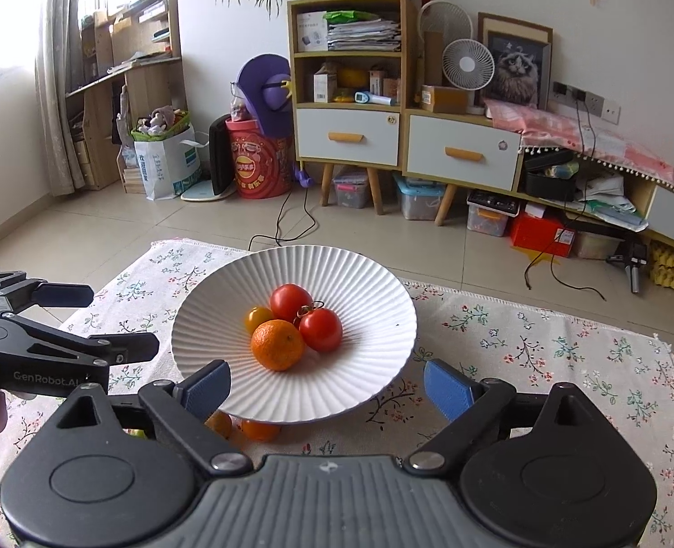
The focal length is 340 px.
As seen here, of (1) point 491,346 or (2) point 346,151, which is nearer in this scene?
(1) point 491,346

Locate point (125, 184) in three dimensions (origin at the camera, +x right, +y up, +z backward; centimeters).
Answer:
(-112.4, 48.7, -148.9)

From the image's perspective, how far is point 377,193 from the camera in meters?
1.12

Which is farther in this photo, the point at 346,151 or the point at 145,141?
the point at 145,141

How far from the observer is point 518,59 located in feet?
2.78

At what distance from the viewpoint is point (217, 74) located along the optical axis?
49.40 inches

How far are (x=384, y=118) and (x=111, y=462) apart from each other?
1.04 metres

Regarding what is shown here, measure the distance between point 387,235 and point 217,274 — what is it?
31.79 inches

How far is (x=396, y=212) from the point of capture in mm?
1177

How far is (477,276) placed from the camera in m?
0.89

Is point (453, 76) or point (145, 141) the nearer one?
point (453, 76)

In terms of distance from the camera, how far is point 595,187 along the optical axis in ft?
2.64

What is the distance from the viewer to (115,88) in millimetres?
1430

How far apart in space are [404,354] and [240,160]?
1.19 metres

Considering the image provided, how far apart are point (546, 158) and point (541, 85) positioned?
339mm

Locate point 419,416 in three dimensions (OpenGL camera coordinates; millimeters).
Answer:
(63, -106, -230)

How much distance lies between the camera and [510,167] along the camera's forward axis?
87.7cm

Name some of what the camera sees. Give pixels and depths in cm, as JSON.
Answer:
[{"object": "floral cloth", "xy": [556, 353], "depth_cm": 26.6}, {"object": "small yellow tomato", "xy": [259, 318], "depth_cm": 27.3}, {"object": "white ribbed plate", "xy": [375, 295], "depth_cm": 29.5}]
